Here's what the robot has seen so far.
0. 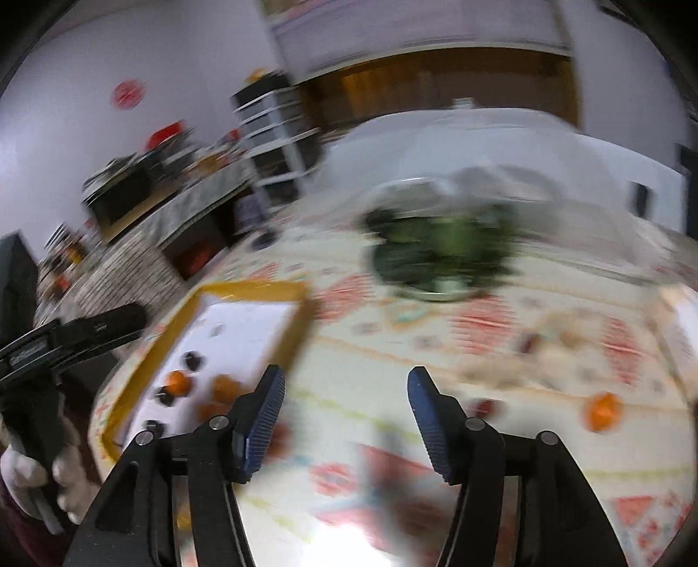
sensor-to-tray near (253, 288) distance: 37.0 cm
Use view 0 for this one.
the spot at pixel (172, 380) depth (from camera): 27.7 cm
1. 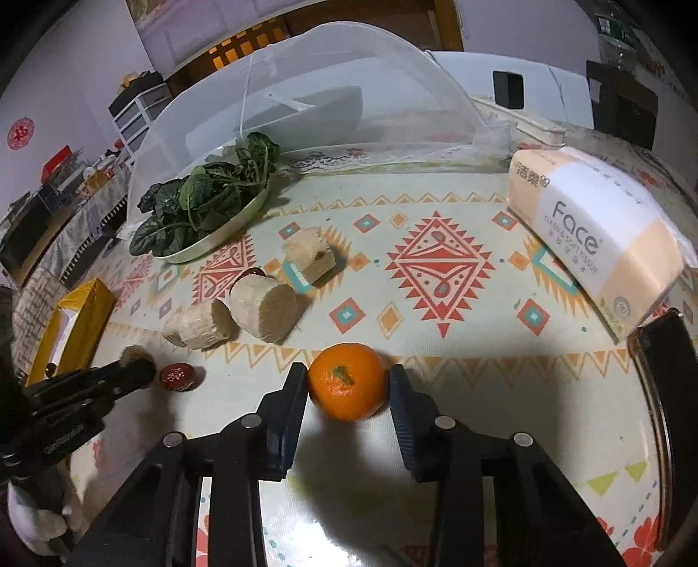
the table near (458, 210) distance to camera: 19.3 cm
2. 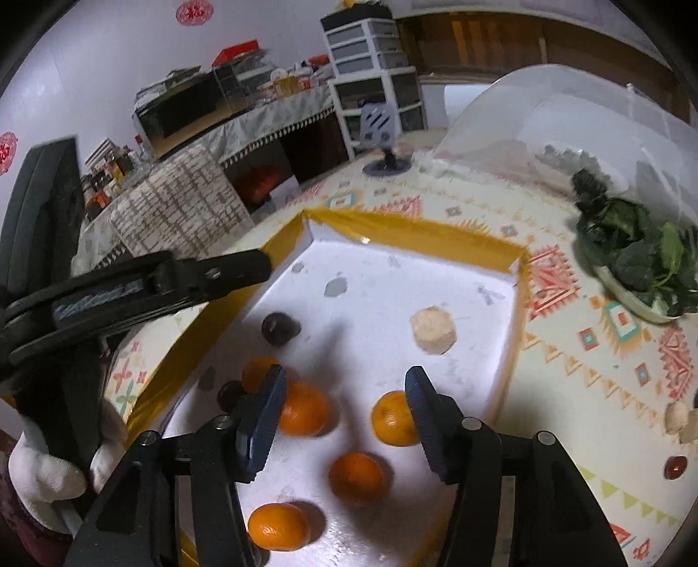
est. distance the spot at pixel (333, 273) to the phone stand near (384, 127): 25.2 cm
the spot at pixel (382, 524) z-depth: 11.2 cm
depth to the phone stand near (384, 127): 33.1 cm
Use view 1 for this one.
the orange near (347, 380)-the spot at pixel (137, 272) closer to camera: The orange near (347, 380)
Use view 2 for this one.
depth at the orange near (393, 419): 13.0 cm
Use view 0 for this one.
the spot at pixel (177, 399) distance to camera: 28.6 cm
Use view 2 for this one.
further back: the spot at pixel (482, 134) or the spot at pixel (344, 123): The spot at pixel (344, 123)
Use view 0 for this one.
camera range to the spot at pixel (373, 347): 28.0 cm
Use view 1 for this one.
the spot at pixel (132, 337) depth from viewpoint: 20.5 cm
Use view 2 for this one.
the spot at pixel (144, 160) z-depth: 89.4 cm
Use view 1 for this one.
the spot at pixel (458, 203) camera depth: 19.8 cm
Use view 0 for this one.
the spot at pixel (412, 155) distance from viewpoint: 43.4 cm
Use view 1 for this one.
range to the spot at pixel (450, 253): 16.7 cm
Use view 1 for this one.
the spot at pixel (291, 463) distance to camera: 7.2 cm
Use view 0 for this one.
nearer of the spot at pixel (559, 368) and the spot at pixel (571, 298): The spot at pixel (559, 368)
